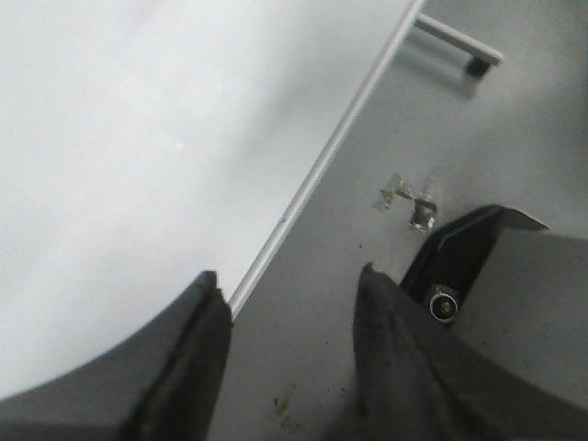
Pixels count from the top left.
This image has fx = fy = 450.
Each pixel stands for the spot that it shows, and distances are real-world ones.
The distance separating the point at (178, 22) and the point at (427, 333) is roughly 247 millimetres.
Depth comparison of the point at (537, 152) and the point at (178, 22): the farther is the point at (537, 152).
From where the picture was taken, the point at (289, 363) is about 1014 millimetres away.
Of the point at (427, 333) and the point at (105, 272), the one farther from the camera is the point at (105, 272).
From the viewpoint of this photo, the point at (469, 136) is 1127 millimetres away.
